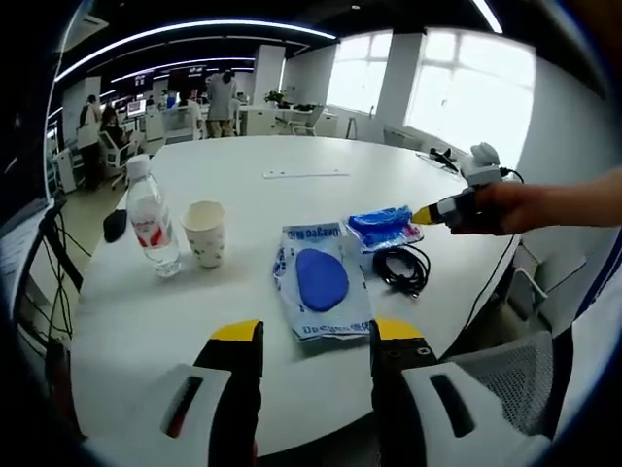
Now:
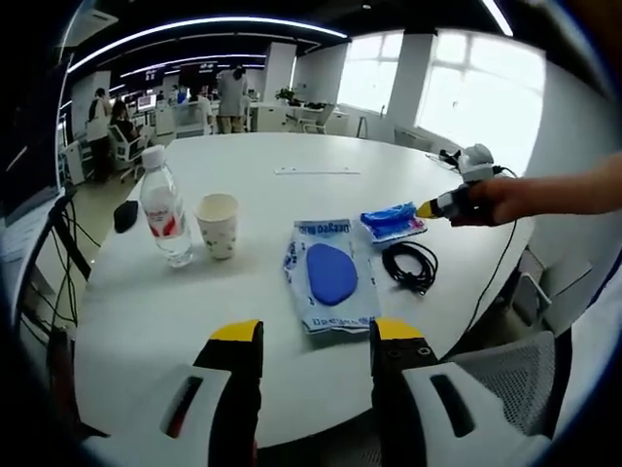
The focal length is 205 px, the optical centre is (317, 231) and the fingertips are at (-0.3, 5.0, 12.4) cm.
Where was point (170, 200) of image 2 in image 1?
[156, 210]
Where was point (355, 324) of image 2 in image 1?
[347, 330]
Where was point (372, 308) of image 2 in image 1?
[364, 314]
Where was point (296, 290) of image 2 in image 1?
[286, 297]
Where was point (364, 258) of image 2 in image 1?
[355, 262]
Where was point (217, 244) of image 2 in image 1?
[204, 253]
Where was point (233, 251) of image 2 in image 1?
[221, 259]
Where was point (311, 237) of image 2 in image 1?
[300, 242]
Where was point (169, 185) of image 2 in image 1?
[154, 194]
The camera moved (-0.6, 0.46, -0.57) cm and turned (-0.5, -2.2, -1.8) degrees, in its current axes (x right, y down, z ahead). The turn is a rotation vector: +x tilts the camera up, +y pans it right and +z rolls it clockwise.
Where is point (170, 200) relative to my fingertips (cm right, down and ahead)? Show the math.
Match in image 1: (156, 210)
Lens distortion: too large to triangulate
Depth by eye ≈ 20.1 cm
Right of the camera ≈ -17.8 cm
Down from the camera ≈ -3.8 cm
From the fingertips = (right, down, depth) - fingertips = (-17.8, -3.8, 20.1) - (-0.3, 5.0, 12.4) = (-17.5, -8.8, 7.7) cm
Between the fingers? no
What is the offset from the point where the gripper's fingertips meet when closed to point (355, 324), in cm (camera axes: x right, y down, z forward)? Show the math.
Match in image 1: (347, 330)
Lens distortion: small
With the camera's turn undone = (347, 330) rotated by (0.5, 2.2, 1.8) degrees = (352, 329)
Shift in y = 329 - 324 = 5 px, too small to triangulate
Depth by eye ≈ 22.8 cm
Right of the camera ≈ 4.7 cm
Down from the camera ≈ 11.2 cm
From the fingertips = (right, down, depth) - fingertips = (4.7, 11.2, 22.8) - (-0.3, 5.0, 12.4) = (5.0, 6.2, 10.4) cm
Between the fingers? no
